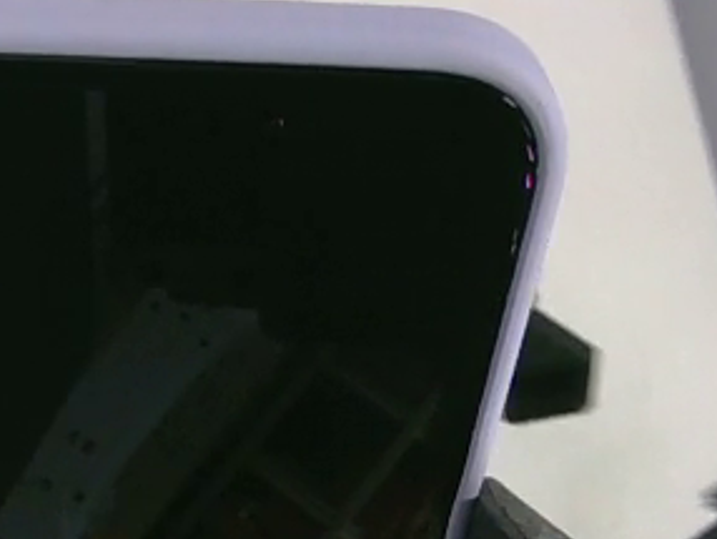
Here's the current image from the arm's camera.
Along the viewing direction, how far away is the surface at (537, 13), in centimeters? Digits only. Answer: 66.7
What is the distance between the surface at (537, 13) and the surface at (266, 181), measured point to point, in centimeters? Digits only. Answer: 58.9
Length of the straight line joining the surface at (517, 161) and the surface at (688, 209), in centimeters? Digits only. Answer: 66.7
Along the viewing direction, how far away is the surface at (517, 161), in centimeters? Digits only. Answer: 11.0
